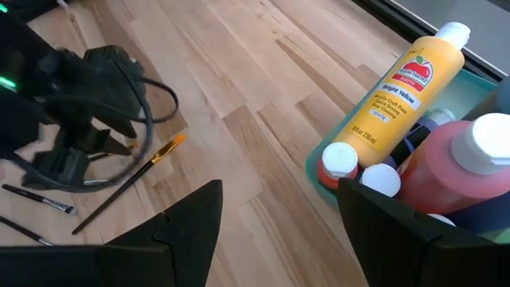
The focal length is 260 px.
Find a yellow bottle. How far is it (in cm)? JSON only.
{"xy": [429, 64], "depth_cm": 22.9}
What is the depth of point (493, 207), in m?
0.152
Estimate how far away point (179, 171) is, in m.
0.334
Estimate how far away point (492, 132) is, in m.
0.129
